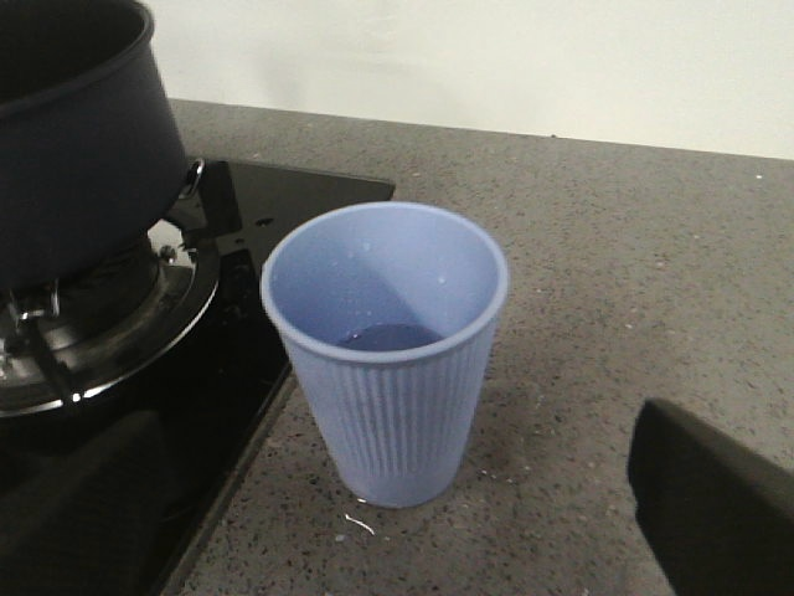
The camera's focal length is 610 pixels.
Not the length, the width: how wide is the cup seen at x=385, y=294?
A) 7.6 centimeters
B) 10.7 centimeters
A

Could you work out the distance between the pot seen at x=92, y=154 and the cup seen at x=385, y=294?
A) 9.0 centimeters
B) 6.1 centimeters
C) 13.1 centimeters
C

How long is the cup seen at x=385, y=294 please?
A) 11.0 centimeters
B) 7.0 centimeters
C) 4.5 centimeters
A

